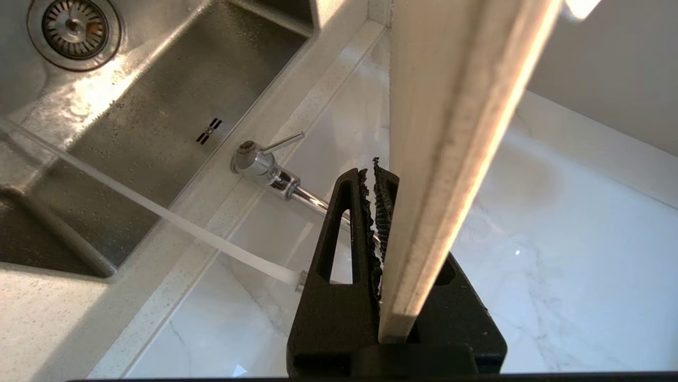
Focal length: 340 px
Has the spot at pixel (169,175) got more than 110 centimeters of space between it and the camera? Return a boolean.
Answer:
False
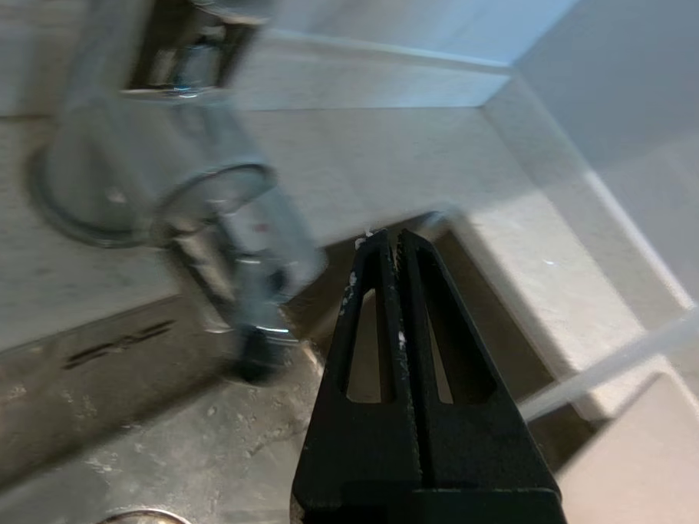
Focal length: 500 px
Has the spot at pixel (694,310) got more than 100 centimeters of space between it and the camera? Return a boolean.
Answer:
False
